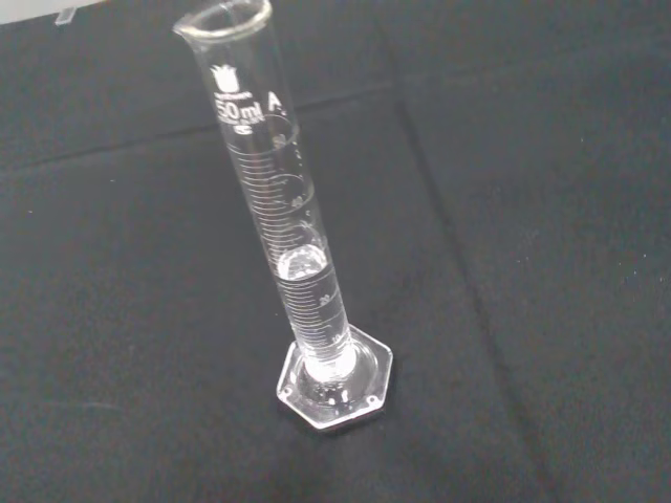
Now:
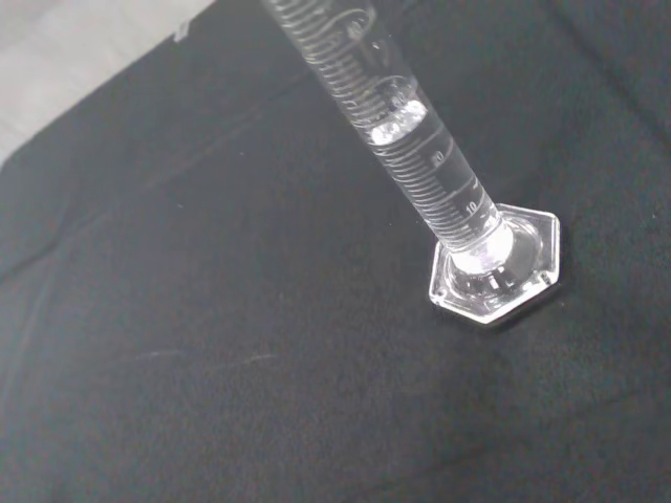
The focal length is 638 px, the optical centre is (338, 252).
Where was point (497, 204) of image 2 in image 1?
[349, 326]
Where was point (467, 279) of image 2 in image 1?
[312, 385]
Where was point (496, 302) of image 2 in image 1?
[331, 412]
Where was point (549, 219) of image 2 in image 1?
[386, 351]
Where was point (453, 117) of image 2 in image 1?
[324, 226]
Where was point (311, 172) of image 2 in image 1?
[183, 228]
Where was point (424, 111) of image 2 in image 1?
[324, 263]
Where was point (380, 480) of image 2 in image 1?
out of view
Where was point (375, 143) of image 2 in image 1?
[281, 276]
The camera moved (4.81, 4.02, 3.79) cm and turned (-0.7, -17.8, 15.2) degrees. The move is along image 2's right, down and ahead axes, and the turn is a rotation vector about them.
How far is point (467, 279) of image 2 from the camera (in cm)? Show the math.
Match in image 1: (312, 385)
Lens distortion: small
Without the rotation = (312, 385) rotated by (0.7, 17.8, -15.2) degrees = (549, 358)
Parallax in x = 549 - 467 = 82 px
Pixels from centre = 549 - 338 = 211 px
Depth = (focal length * move right - pixels from centre * move ahead) / parallax = (638 * 4.81 - 211 * 3.79) / 82 = (3068.78 - 799.69) / 82 = 2269.09 / 82 = 27.7 cm
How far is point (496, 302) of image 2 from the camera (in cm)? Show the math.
Match in image 1: (331, 412)
Lens distortion: small
Without the rotation = (331, 412) rotated by (0.7, 17.8, -15.2) degrees = (577, 381)
Parallax in x = 577 - 496 = 81 px
Pixels from centre = 577 - 338 = 239 px
Depth = (focal length * move right - pixels from centre * move ahead) / parallax = (638 * 4.81 - 239 * 3.79) / 81 = (3068.78 - 905.81) / 81 = 2162.97 / 81 = 26.7 cm
